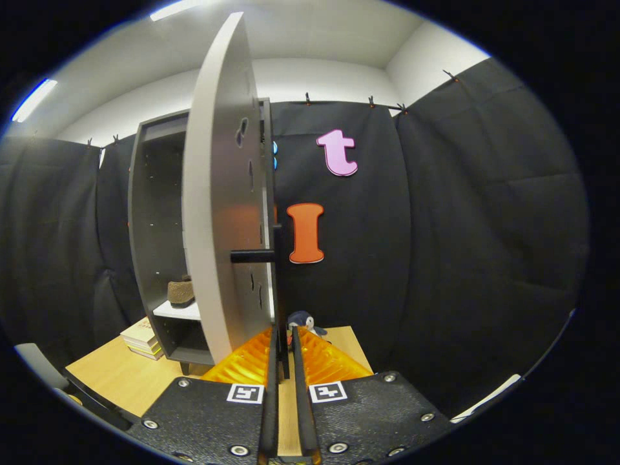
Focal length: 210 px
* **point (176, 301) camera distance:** 453 millimetres
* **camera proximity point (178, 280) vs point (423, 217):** Point (178, 280)
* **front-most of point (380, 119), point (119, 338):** Point (119, 338)
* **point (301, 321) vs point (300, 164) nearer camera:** Point (301, 321)
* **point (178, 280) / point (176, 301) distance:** 169 millimetres
